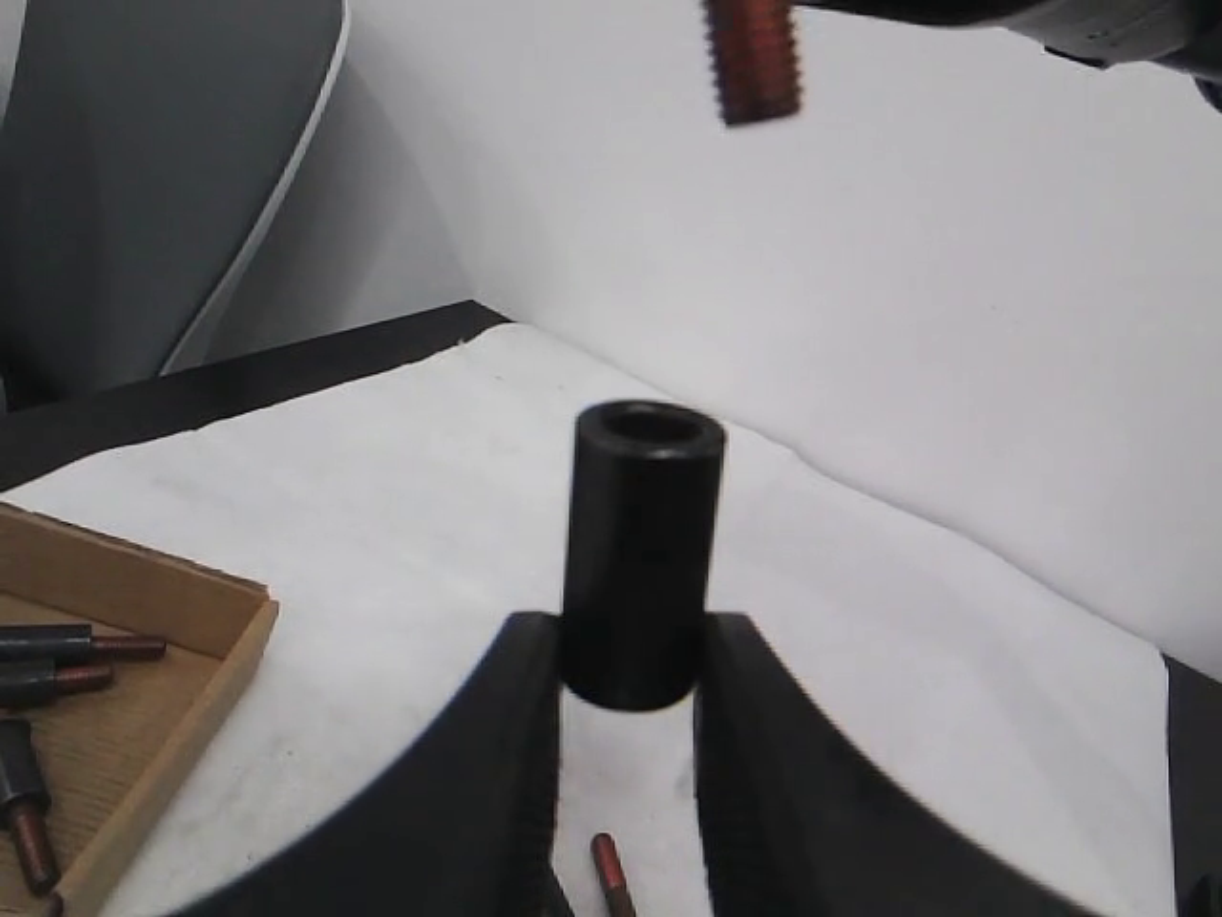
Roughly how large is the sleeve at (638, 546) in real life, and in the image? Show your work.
True size ≈ 3.8 cm
Opposite edges: (623, 711), (653, 402)
Apparent size = √((653 - 623)² + (711 - 402)²) = 310 px
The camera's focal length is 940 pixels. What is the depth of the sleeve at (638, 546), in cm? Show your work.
Depth = focal length · true size / apparent size = 940 · 3.8 / 310 = 11.5 cm
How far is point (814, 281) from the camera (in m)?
0.728
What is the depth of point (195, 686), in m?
0.402
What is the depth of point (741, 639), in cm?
10.8
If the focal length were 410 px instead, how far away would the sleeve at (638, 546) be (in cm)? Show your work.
Depth = focal length · true size / apparent size = 410 · 3.8 / 310 = 5.0 cm
